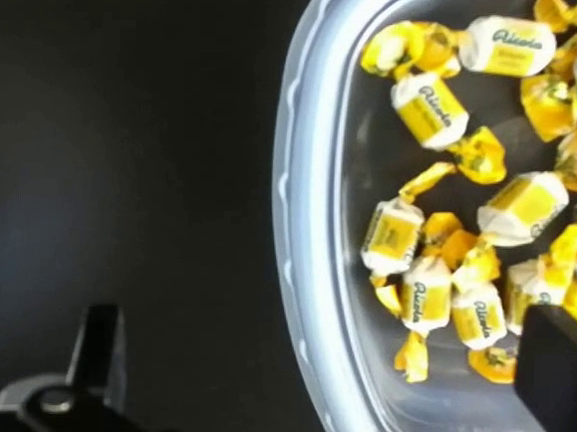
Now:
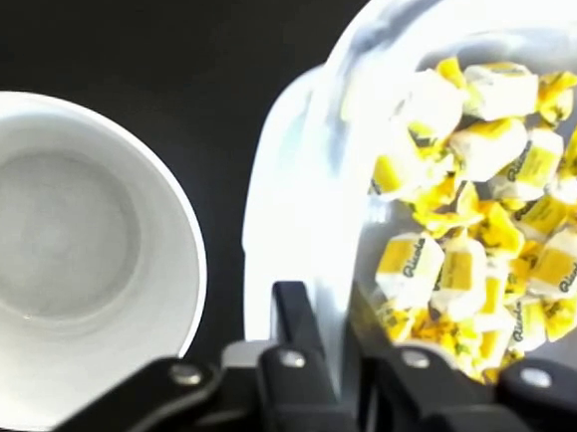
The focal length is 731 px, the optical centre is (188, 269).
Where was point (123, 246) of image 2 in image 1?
out of view
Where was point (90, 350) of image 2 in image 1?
out of view
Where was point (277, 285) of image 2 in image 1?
moved
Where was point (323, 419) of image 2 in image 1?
on the gripper
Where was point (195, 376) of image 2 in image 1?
on the gripper
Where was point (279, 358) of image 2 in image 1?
on the gripper
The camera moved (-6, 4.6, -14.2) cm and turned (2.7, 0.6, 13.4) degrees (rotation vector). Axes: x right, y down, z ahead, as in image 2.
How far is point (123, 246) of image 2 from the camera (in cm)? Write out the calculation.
In image 1: out of view, so can't triangulate
Depth ≈ 39.7 cm
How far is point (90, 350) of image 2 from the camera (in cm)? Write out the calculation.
In image 1: out of view, so can't triangulate
Depth ≈ 39.0 cm
